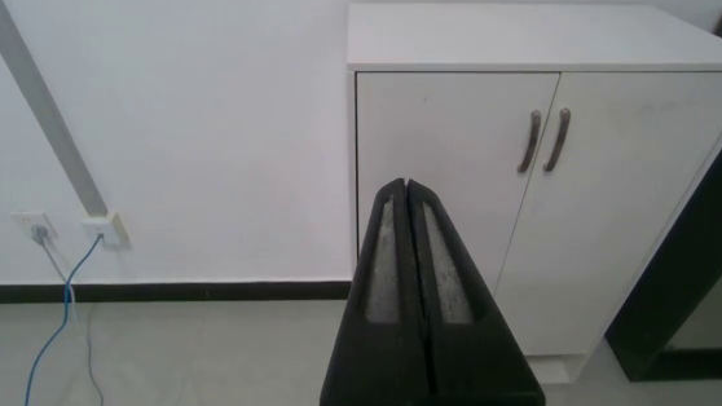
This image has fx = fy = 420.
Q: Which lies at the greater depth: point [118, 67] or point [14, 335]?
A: Point [14, 335].
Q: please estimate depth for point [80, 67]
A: 78.1 cm.
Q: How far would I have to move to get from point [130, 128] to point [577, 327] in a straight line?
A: 98.1 cm.
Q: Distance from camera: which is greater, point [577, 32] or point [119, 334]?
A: Point [119, 334].
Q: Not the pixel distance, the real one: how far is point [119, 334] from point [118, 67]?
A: 69.9 cm.
